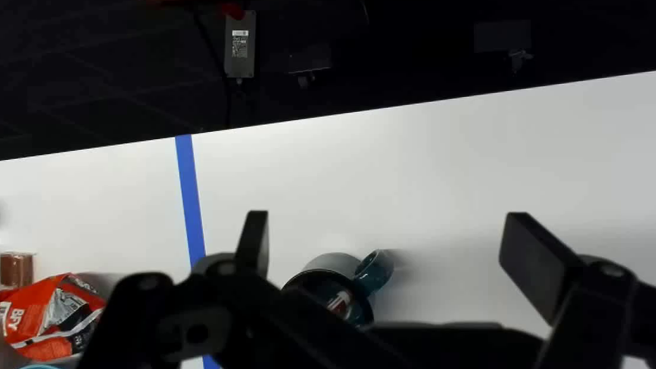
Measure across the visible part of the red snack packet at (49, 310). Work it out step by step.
True size ≈ 10.4 cm
Endpoints: (41, 280), (63, 357)
Size in pixels = sqrt((63 - 41)^2 + (357 - 280)^2) = 80 px
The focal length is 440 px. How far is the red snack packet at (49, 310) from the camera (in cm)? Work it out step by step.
Distance from the camera = focal length * true size / size in pixels = 440 * 10.4 / 80 = 57.2 cm
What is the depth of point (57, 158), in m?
0.614
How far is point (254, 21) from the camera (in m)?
1.393
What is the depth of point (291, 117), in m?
1.424
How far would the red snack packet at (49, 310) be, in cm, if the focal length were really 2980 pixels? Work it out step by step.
Distance from the camera = focal length * true size / size in pixels = 2980 * 10.4 / 80 = 387.4 cm
